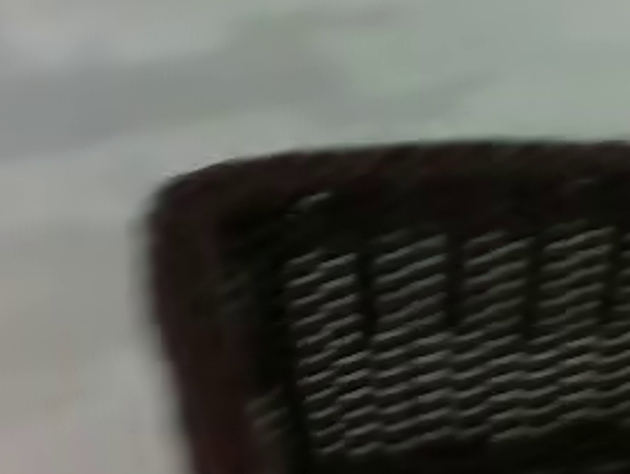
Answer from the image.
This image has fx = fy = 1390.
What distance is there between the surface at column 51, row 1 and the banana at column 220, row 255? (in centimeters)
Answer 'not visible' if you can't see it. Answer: not visible
Tell me how far it is between the basket at column 488, row 373 and the surface at column 619, row 337. (in centimeters)
Answer 'not visible' if you can't see it. Answer: 5.3 cm
What's the camera depth reading for the surface at column 123, row 70? (in centimeters) Answer: 79.2 cm
